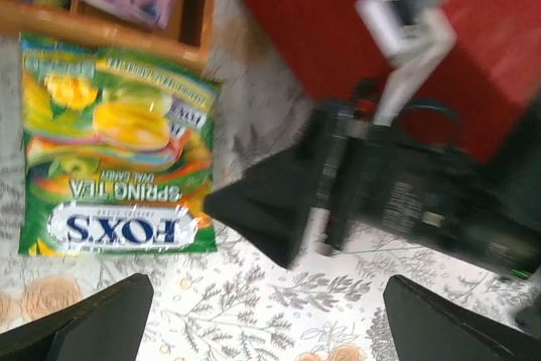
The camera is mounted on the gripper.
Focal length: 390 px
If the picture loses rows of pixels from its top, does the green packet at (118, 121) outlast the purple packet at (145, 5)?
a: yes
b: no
a
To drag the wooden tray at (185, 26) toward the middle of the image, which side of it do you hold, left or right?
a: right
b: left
a
